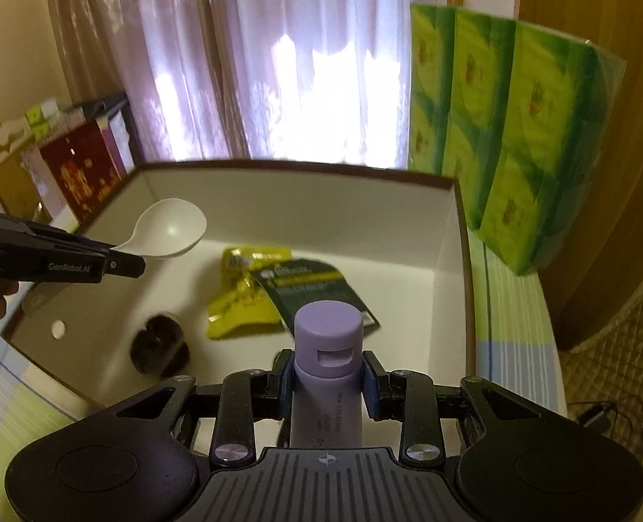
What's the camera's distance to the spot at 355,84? 114.4 centimetres.
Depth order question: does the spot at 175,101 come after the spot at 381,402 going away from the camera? Yes.
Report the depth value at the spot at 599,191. 40.7 centimetres.
